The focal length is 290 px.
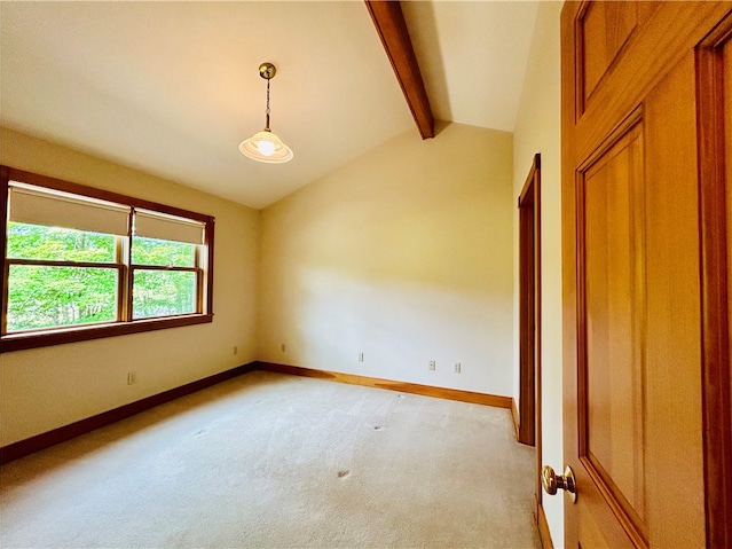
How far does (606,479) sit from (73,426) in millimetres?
3567

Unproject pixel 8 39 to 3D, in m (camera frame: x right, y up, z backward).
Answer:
(-2.02, 1.33, -1.66)

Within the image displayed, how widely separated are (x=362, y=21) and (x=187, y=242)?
287cm

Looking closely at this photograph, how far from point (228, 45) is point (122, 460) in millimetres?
3068

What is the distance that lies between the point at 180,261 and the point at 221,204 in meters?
0.91

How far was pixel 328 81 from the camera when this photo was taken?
250 cm

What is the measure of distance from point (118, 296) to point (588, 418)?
3.65 m

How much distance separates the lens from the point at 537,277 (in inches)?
66.7

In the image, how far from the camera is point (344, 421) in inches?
112

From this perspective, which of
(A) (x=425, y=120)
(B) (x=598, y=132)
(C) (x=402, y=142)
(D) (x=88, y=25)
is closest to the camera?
(B) (x=598, y=132)

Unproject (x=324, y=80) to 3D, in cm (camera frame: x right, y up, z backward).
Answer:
(-35, 163, -249)

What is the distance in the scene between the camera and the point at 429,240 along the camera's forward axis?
3.57 metres

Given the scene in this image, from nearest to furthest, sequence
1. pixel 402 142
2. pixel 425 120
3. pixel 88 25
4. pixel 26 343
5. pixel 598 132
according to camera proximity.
pixel 598 132
pixel 88 25
pixel 26 343
pixel 425 120
pixel 402 142

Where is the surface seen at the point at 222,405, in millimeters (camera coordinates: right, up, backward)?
(-1532, -1396, -3151)

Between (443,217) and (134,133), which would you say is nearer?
(134,133)

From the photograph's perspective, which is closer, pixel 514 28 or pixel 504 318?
pixel 514 28

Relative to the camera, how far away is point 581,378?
2.25 feet

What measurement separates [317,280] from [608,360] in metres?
3.72

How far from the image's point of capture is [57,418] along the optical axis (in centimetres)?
237

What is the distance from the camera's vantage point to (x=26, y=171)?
2.20 m

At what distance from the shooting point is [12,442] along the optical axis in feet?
7.00

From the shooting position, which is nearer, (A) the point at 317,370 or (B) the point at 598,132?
(B) the point at 598,132

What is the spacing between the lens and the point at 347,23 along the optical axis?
2.04 metres
